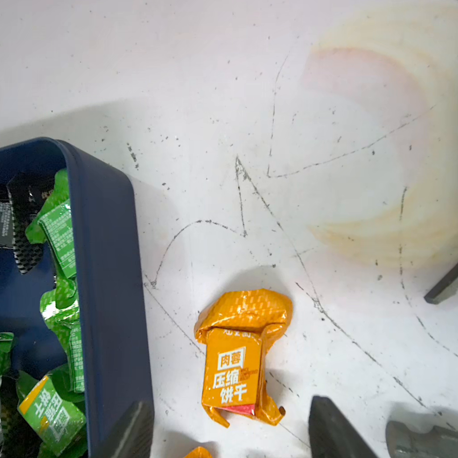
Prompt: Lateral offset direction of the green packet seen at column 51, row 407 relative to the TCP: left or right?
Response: left

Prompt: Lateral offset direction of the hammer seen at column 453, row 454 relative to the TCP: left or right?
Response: right

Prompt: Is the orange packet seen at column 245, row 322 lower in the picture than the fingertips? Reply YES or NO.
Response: NO.

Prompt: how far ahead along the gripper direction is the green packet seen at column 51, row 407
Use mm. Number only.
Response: 69

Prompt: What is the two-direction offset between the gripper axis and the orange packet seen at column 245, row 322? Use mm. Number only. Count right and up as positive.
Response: (10, -30)

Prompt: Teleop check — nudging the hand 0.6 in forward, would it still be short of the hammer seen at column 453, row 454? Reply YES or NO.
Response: YES.

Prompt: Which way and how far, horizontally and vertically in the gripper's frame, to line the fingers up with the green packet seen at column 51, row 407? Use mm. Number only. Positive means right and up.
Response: (-116, -89)

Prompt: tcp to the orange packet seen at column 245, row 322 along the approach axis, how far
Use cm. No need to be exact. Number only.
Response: 8

